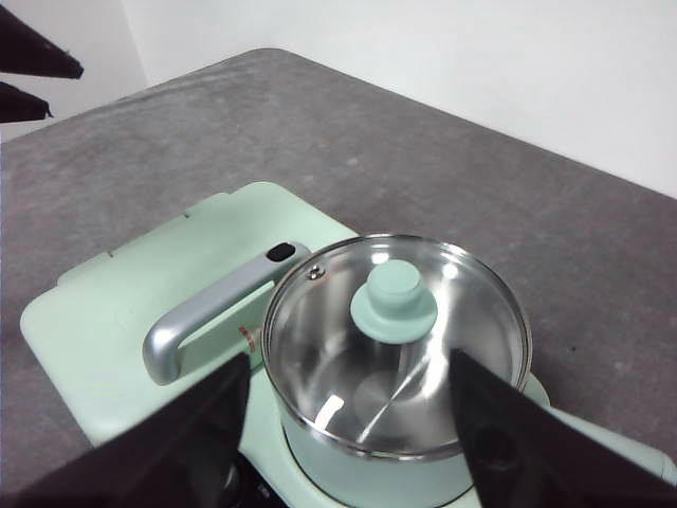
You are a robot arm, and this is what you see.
With respect to the fingers, the lid at [397, 343] is located on the right.
The forward distance from the fingertips along the tool axis to the lid at [397, 343] is 11.7 centimeters.
